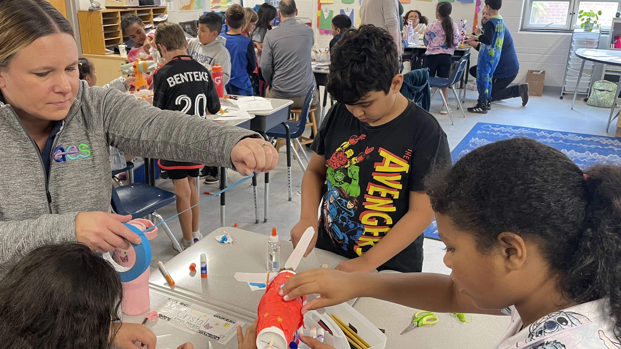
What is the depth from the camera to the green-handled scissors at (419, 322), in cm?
128.9
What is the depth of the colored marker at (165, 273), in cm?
153.3
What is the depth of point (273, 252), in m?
1.511
